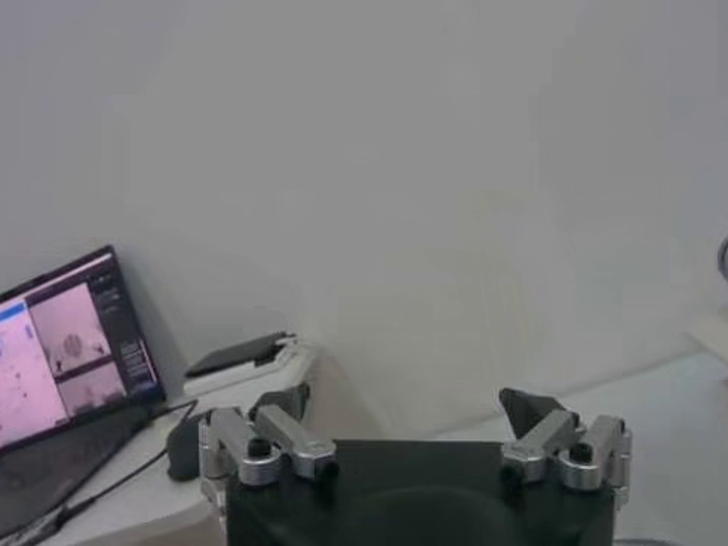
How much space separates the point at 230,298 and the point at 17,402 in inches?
16.69

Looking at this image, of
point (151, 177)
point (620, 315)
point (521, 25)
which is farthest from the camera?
point (151, 177)

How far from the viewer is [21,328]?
2.699 ft

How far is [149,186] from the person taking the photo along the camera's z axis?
74.0cm

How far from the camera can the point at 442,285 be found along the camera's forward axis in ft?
2.240

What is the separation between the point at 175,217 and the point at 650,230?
66.5 centimetres

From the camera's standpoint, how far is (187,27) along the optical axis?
67.2 cm

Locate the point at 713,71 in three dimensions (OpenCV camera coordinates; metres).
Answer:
(0.412, -0.236, 0.550)

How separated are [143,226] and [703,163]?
30.66 inches

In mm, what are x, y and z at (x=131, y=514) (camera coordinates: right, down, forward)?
(-213, 221, 453)

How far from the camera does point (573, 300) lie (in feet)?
2.133

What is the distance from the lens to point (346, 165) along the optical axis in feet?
2.200

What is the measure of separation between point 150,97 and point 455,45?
1.418ft

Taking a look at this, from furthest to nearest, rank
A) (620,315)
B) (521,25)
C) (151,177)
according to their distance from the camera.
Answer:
(151,177)
(620,315)
(521,25)

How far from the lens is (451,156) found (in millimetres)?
639

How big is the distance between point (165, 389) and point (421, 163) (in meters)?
0.547

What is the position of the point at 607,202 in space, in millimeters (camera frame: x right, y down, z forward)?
(314, -91, 611)

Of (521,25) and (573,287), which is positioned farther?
(573,287)

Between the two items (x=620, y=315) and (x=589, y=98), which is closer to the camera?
(x=589, y=98)

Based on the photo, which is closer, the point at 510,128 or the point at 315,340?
the point at 510,128

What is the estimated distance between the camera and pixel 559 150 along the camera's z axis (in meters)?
0.609

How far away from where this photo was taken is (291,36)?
646mm

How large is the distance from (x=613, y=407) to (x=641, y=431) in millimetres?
60
